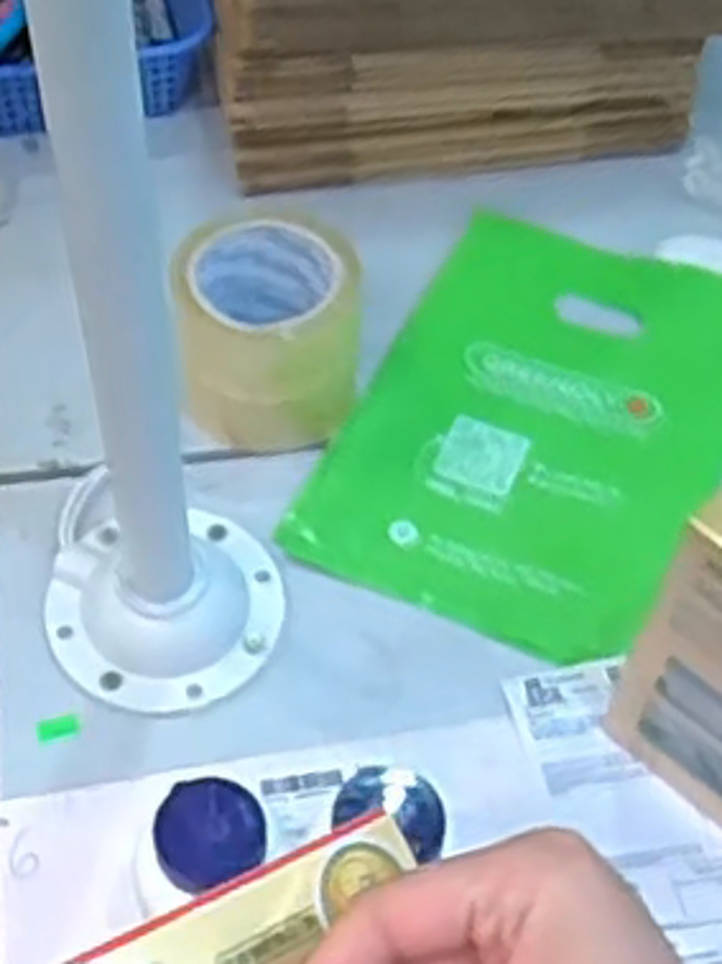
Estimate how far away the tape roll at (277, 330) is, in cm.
82.7
